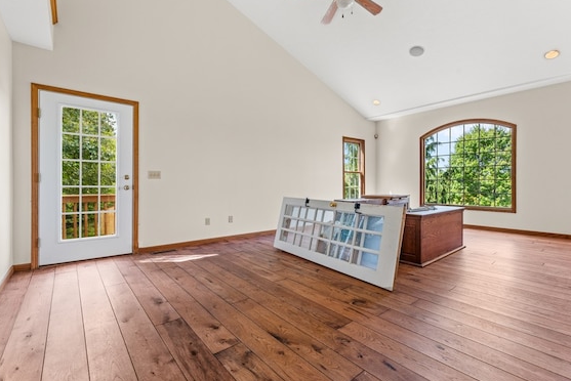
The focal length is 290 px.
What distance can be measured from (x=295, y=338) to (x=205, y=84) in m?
3.90

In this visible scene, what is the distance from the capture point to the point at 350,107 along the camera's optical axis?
6536 millimetres

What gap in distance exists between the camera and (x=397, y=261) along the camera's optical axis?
247 centimetres

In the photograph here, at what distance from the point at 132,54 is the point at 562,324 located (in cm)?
505

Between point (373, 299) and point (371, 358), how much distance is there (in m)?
0.80

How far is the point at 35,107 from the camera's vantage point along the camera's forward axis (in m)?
3.24

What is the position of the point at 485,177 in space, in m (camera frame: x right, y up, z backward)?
(3.87, 0.24, -5.35)

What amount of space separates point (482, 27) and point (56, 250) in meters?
5.92

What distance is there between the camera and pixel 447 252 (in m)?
3.54

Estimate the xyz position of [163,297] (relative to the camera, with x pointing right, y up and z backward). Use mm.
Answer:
(-987, -876, -2386)

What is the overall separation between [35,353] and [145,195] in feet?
8.04

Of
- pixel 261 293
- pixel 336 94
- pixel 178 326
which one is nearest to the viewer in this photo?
pixel 178 326

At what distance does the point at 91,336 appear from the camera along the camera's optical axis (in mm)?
1822

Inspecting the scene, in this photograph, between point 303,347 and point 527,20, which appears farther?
point 527,20

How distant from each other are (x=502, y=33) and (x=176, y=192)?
16.2ft

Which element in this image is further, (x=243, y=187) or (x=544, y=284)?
(x=243, y=187)

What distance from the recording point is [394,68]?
4.93 metres

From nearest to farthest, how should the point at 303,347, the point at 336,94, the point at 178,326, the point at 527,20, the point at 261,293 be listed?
the point at 303,347 < the point at 178,326 < the point at 261,293 < the point at 527,20 < the point at 336,94

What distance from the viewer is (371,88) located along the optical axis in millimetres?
5692

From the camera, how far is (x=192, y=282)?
273 centimetres

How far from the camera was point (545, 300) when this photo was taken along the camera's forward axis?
2124 millimetres

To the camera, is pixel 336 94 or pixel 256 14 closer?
pixel 256 14

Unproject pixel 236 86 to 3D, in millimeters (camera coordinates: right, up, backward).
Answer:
(-787, 1689, -4763)
